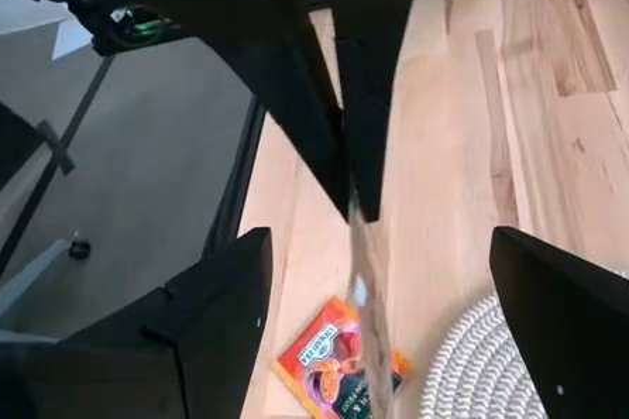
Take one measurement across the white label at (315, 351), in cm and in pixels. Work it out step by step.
Actual span ≈ 3.3 cm
Edge pixels: (303, 365), (336, 329)
Span in the image = √((336 − 303)² + (365 − 329)²) = 49 px
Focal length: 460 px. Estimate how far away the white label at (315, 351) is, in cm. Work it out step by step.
Distance from the camera = focal length × actual span ÷ span in the image = 460 × 3.3 ÷ 49 = 31.0 cm
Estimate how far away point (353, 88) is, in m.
0.103
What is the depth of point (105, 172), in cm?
176.4
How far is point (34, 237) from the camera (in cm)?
167.6
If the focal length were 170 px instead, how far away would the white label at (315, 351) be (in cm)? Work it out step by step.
Distance from the camera = focal length × actual span ÷ span in the image = 170 × 3.3 ÷ 49 = 11.4 cm
